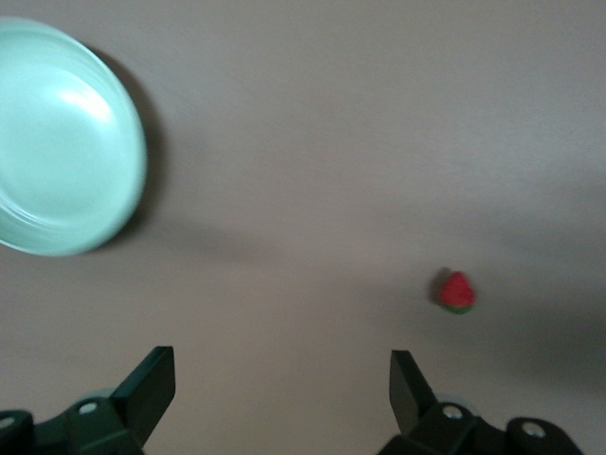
the pale mint-green plate at (x=72, y=142) forward offset from the fingertips along the tool axis:
185 mm
in-plane offset from the gripper's centerline to the pale mint-green plate at (x=72, y=142):
207 mm to the left, then 129 mm up
